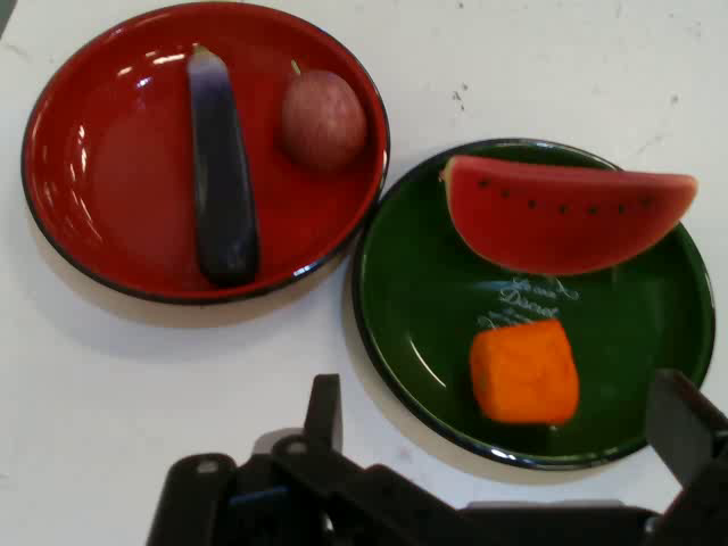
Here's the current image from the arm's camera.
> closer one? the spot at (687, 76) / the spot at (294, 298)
the spot at (294, 298)
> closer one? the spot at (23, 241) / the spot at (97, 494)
the spot at (97, 494)
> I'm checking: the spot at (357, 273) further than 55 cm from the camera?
no
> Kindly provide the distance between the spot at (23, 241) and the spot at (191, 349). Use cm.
approximately 14 cm
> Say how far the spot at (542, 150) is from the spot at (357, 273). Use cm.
approximately 16 cm
